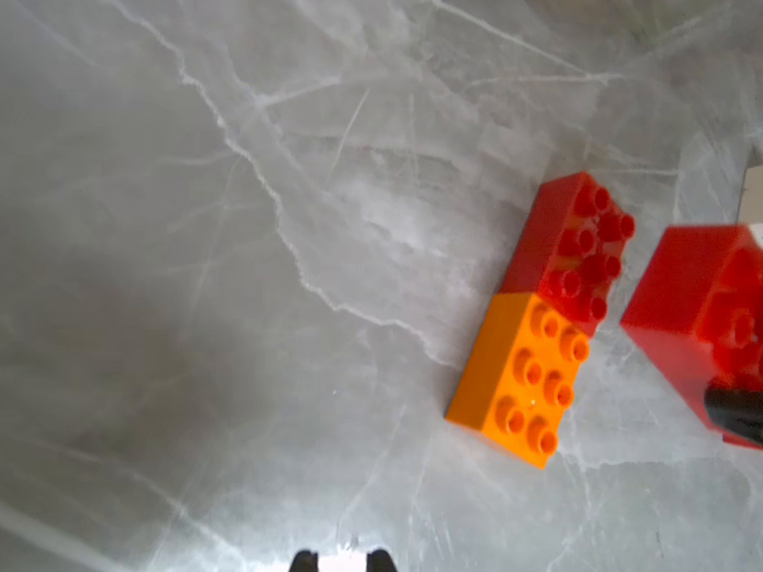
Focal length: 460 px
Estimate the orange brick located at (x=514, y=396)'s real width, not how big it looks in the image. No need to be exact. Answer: about 0.04 m
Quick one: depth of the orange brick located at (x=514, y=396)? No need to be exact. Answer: about 0.15 m
